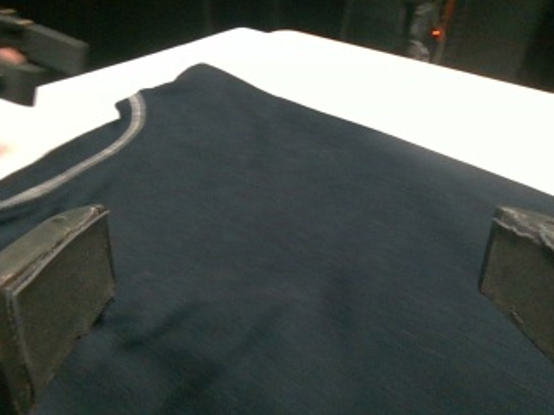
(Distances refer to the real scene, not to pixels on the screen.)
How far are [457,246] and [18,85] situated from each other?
25.9cm

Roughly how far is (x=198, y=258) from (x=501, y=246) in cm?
15.1

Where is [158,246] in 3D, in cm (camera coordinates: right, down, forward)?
(-6.7, 2.2, 21.1)

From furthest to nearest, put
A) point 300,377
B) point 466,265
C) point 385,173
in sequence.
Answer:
point 385,173, point 466,265, point 300,377

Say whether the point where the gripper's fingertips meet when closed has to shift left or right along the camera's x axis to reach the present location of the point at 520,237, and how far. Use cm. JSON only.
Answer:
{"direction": "right", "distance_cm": 4.6}

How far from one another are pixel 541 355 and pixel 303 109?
0.24 meters

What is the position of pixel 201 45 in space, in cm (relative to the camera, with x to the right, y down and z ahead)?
(-10.3, -22.2, 51.1)

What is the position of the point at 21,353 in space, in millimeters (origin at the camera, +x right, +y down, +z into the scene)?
(-42, 24, 59)

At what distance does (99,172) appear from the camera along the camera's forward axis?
0.866 feet

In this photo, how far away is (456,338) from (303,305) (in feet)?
0.23

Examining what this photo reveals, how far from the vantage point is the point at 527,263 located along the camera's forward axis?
0.08 metres

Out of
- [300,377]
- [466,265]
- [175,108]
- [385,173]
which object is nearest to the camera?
[300,377]

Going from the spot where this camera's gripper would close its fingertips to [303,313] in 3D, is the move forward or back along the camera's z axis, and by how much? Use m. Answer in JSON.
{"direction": "forward", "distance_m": 0.064}

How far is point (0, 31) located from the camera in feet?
0.82

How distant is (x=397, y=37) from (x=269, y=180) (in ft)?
5.12

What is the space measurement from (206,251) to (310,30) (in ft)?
4.67

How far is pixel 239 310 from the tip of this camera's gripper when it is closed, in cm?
8.1

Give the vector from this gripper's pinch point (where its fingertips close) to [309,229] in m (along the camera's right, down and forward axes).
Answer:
(0.014, 0.006, 0.110)

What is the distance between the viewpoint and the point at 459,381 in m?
0.15

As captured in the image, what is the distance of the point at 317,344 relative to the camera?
0.16m

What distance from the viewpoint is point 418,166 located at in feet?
0.86

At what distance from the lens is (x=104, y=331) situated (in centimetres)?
16.9

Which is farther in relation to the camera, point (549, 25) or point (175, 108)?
point (549, 25)

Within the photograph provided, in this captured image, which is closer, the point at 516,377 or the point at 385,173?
the point at 516,377

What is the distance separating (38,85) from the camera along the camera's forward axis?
21.1 cm

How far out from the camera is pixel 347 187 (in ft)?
0.83

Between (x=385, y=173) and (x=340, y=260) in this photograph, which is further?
(x=385, y=173)
